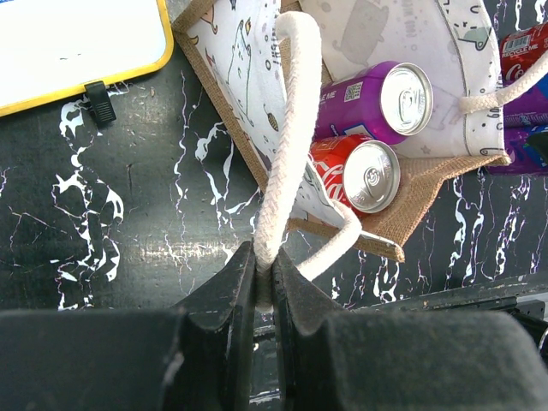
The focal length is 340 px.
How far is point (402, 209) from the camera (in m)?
0.231
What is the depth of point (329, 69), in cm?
35.0
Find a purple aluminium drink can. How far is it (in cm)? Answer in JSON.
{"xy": [383, 104], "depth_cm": 24.4}
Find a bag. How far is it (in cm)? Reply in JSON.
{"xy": [227, 38], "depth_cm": 21.3}
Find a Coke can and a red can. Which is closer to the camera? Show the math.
Coke can: pixel (356, 166), depth ≈ 24.0 cm
Red can: pixel (522, 47), depth ≈ 42.7 cm
Comparison: 24.0 < 42.7
Answer: Coke can
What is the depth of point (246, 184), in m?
0.328
